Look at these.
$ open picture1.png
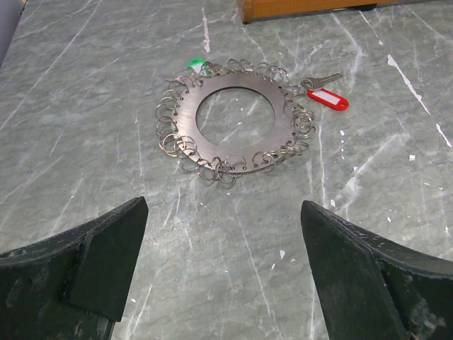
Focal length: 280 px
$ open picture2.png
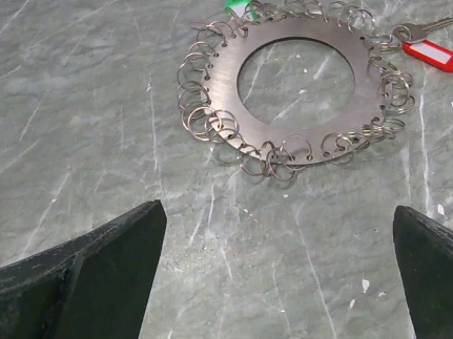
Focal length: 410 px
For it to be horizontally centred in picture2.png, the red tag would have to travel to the left.
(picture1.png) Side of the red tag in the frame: right.
